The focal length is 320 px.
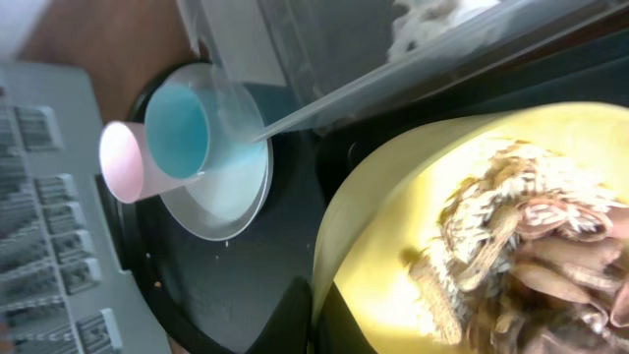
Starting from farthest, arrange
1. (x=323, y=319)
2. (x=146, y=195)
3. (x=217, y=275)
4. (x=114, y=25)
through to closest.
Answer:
1. (x=114, y=25)
2. (x=217, y=275)
3. (x=146, y=195)
4. (x=323, y=319)

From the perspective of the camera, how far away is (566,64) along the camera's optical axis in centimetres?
19.1

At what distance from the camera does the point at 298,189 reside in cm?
30.7

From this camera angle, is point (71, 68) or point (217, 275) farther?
point (71, 68)

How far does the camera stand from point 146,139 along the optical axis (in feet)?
0.873

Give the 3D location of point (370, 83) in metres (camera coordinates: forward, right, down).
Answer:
(0.155, 0.028, -0.045)

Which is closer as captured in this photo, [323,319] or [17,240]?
[323,319]

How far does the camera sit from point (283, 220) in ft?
1.053

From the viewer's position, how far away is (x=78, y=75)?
1.548ft

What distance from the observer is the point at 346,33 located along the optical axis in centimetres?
26.2

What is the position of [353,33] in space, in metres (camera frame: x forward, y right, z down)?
(0.259, 0.034, -0.116)

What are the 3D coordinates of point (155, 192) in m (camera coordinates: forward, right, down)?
(0.307, -0.151, 0.016)

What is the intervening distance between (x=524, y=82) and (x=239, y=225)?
0.276m

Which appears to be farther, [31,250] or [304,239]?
[31,250]

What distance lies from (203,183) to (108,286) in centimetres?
21.4

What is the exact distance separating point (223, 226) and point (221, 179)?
0.173 feet

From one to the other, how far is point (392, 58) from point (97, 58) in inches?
18.13

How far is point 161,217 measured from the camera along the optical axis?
0.430 meters

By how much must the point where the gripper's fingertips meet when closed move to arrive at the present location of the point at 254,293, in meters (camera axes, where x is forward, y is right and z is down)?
(0.262, -0.064, 0.097)

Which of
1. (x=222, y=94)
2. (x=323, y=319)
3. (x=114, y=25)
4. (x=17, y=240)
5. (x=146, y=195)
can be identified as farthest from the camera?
(x=17, y=240)

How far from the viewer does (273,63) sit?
0.874 feet

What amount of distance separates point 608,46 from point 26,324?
0.992m

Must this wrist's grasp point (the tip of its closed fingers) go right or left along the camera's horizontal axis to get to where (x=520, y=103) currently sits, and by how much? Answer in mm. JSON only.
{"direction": "right", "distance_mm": 136}

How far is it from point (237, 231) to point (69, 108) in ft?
1.089

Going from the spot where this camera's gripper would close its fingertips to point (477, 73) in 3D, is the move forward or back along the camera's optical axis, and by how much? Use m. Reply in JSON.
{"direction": "forward", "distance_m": 0.120}

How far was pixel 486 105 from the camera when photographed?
21.6 cm

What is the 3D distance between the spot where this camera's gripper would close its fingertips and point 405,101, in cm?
18.5
